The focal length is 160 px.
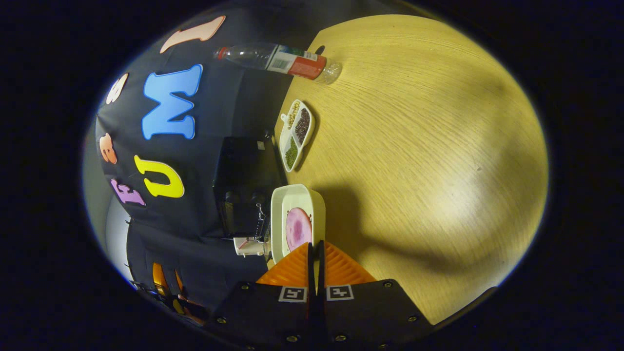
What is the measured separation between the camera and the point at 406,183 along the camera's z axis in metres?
0.121

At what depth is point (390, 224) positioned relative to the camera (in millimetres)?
134

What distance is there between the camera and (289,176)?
39.3cm

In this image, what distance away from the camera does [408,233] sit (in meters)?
0.113

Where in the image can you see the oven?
(243, 187)

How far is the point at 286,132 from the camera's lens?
37.1 cm

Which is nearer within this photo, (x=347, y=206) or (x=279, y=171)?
(x=347, y=206)

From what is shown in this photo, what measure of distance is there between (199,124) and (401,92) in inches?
24.52

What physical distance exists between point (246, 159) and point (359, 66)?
0.367m

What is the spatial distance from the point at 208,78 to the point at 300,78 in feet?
1.027

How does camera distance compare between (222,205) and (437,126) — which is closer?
(437,126)

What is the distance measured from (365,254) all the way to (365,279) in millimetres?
93

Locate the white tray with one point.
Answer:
[297, 222]

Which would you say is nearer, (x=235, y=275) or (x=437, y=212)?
(x=437, y=212)

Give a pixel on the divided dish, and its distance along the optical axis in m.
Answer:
(297, 134), 0.316 m

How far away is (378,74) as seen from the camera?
13.8cm

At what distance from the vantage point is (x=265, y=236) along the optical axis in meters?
0.560

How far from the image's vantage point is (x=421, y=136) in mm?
106

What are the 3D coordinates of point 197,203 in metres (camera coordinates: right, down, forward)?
(-0.683, 0.163, 0.724)

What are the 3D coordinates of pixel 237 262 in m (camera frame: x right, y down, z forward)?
(-0.624, 0.778, 0.999)
